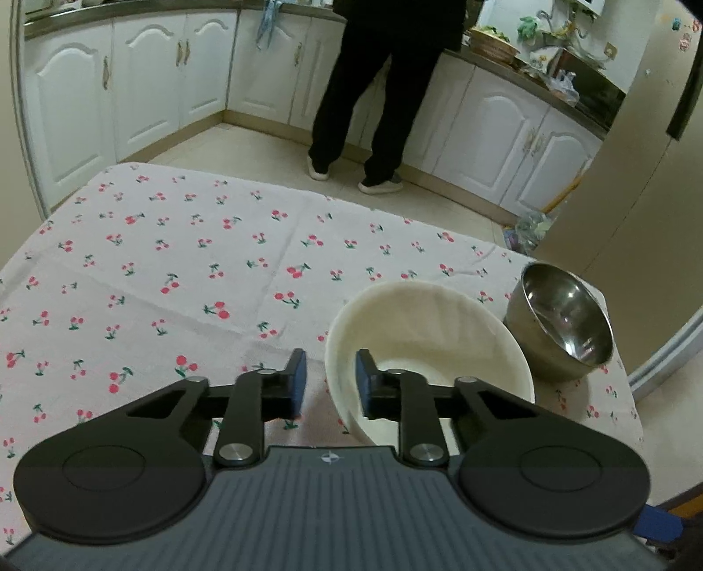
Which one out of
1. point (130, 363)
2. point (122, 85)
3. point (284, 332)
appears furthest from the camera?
point (122, 85)

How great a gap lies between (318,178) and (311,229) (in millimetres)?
1112

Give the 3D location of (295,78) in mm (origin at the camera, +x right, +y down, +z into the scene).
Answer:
(-183, -887, 1254)

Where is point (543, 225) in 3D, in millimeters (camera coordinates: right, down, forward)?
(864, -221, 1158)

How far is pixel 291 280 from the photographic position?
19.4 centimetres

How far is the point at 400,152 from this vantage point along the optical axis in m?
1.168

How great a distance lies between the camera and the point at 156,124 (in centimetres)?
104.3

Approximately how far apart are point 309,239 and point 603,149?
1.132 meters

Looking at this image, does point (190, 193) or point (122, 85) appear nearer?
point (190, 193)

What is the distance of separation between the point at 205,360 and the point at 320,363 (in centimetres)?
5.7

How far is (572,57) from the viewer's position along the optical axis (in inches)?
34.80

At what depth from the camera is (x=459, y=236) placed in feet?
0.876

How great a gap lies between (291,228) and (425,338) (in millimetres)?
119

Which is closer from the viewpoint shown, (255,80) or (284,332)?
(284,332)

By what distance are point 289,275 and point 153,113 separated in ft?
4.001

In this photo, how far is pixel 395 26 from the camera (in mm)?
795

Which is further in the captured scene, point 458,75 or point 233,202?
point 458,75

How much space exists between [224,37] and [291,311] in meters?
1.521

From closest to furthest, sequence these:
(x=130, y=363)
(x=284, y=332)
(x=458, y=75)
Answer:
(x=130, y=363) < (x=284, y=332) < (x=458, y=75)

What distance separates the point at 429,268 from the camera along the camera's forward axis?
229 mm

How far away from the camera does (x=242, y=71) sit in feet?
4.206

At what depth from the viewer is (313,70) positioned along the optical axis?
121.2cm

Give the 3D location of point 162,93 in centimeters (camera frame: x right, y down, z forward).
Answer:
(-67.2, -71.3, 98.3)
